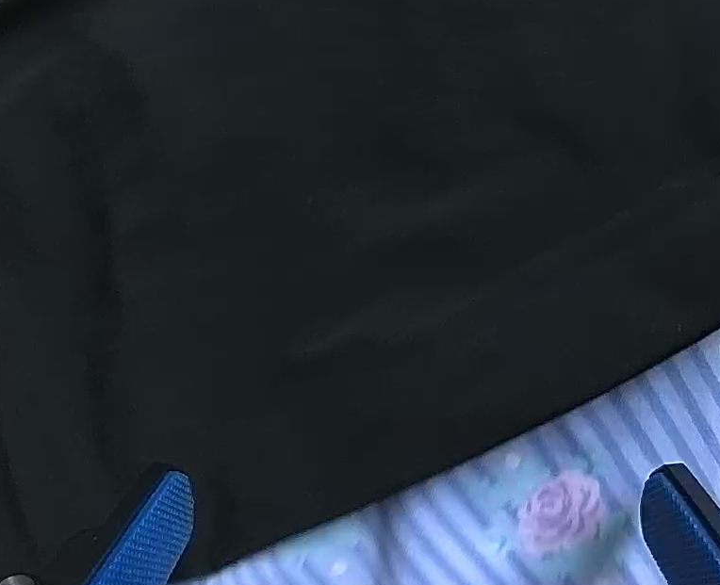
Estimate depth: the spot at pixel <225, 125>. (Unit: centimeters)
15.1 cm.
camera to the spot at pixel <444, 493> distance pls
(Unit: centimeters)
12.7 cm.
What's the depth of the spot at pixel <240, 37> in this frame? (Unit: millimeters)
152 mm.
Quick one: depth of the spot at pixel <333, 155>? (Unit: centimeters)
13.8 cm.
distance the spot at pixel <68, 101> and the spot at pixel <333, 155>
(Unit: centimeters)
10.0 cm.
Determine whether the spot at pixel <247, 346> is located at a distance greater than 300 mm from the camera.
No.
